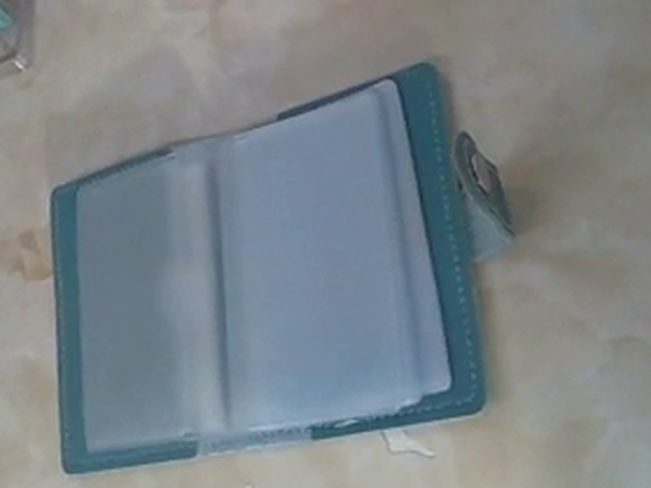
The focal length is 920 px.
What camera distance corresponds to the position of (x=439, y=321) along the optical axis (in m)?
0.257

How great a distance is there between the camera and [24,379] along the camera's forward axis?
0.348 meters

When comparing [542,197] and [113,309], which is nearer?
[542,197]

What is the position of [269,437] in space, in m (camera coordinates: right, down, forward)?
(-0.017, 0.057, 0.282)

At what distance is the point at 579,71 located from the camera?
257mm

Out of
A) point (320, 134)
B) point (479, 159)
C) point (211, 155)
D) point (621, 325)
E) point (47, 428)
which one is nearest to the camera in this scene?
point (621, 325)

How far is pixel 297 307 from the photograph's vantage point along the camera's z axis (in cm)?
28.0

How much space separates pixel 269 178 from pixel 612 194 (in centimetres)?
10.6

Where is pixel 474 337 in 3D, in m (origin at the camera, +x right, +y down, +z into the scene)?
(0.040, 0.024, 0.253)

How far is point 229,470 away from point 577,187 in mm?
136

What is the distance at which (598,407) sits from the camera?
241mm

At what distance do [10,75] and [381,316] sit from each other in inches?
8.46

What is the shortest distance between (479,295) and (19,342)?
185mm

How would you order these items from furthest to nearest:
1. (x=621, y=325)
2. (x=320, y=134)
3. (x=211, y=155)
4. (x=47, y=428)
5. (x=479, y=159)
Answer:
1. (x=47, y=428)
2. (x=211, y=155)
3. (x=320, y=134)
4. (x=479, y=159)
5. (x=621, y=325)

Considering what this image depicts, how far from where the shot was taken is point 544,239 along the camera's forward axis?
0.255 m

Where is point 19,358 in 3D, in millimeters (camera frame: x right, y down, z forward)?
(-116, 43, 351)

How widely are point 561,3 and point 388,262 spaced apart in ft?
0.296

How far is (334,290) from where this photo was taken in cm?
27.5

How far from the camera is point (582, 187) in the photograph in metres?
0.252

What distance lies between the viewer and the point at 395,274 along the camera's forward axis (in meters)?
0.266

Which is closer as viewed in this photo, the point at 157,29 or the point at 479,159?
the point at 479,159

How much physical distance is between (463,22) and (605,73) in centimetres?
4.8

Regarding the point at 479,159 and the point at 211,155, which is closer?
the point at 479,159
